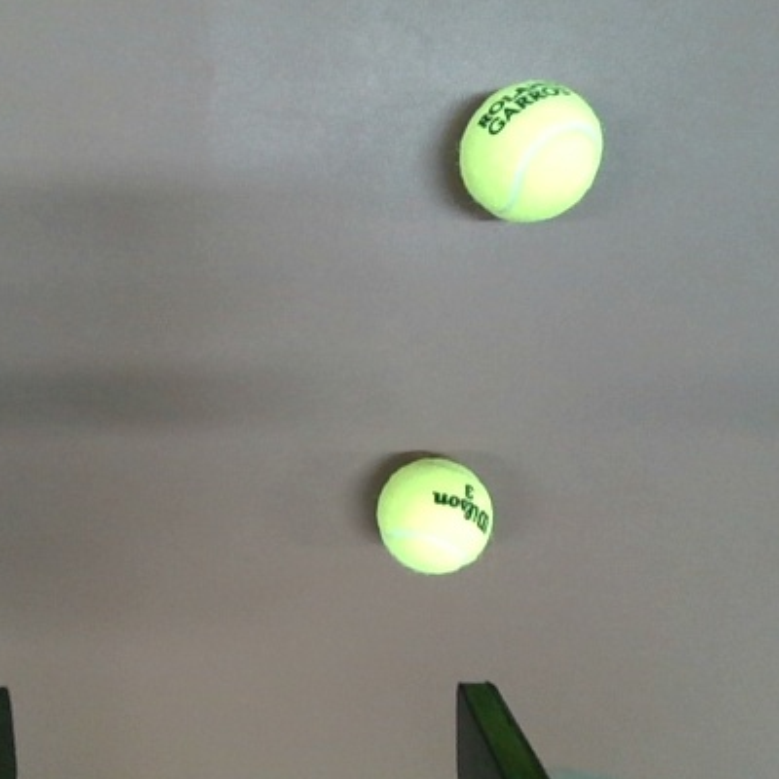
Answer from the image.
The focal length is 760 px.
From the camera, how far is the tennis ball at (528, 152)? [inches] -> Depth: 14.0 inches.
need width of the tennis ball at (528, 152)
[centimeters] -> Approximately 6.5 centimeters.
